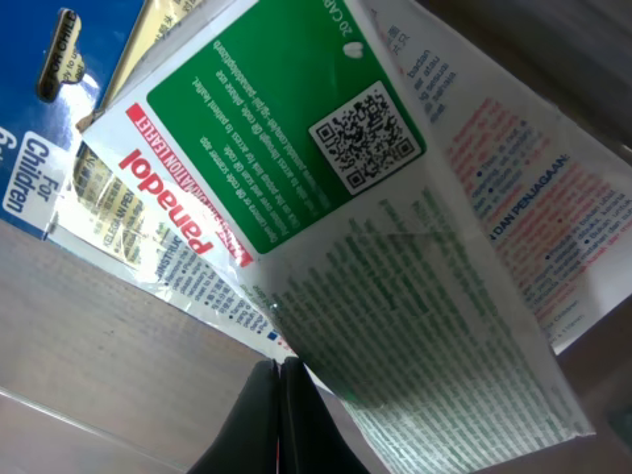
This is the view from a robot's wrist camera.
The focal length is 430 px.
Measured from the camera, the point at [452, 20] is 0.12 meters away.
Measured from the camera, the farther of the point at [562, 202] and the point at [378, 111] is the point at [562, 202].
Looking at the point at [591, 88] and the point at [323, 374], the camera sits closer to the point at [323, 374].
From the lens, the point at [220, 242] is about 0.08 meters away.
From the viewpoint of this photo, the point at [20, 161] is 0.10 meters away.
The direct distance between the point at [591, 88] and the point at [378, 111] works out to 0.09 meters.
